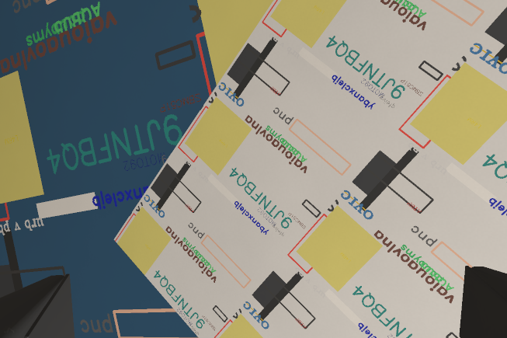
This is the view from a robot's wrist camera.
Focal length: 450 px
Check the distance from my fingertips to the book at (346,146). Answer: Around 9.1 centimeters.
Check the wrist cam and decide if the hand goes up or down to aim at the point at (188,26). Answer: Up.
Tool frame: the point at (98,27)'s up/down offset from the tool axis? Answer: Up 6.6 centimeters.
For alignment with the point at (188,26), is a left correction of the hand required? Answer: Yes.
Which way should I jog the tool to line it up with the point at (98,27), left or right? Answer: Left.
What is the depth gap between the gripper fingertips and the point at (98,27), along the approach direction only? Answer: Around 15.9 centimeters.
